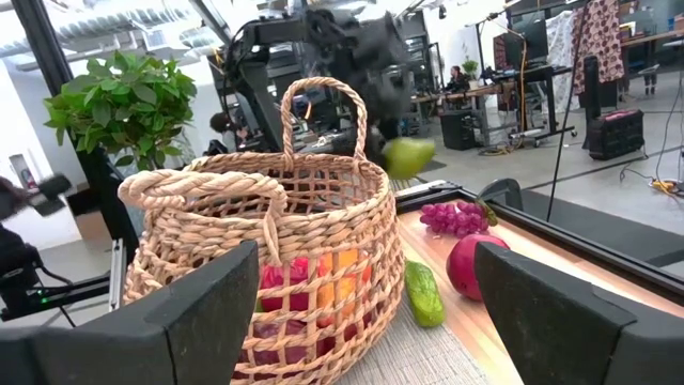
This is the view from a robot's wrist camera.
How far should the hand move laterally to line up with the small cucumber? right 8.6 centimeters
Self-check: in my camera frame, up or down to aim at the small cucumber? down
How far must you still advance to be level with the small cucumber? 24.5 centimeters
